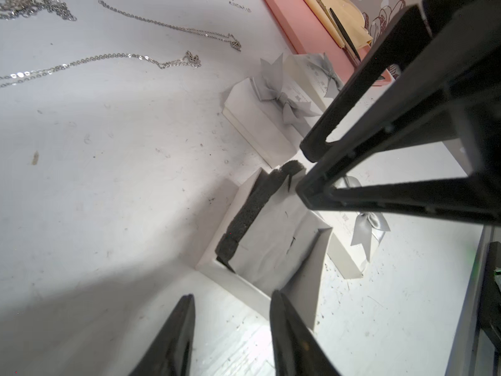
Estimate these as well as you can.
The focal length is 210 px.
Question: Say how the jaws should travel, in their own frame, to arrive at the box at 274,137. (in inches) Number only. Count right and up and forward as positive.
Answer: 1.4, 1.5, 4.6

Question: Which way must you shift to be aligned with the pink tray at 307,34: left or right?
Answer: right

Question: I need the approach-axis distance from the fingertips to the pink tray at 307,34. (in inches) Number only.
Answer: 14.9

